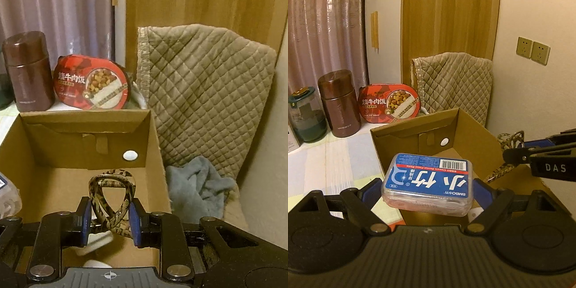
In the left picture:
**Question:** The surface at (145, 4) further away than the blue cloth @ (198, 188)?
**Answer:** no

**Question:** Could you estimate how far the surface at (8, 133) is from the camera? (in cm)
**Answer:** approx. 29.6 centimetres

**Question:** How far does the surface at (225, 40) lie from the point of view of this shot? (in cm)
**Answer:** approx. 55.5 centimetres

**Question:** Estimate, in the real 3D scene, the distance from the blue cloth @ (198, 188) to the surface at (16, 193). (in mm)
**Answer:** approx. 551 millimetres

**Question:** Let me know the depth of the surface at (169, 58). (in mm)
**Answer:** approx. 568 millimetres

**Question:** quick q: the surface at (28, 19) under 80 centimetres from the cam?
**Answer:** no

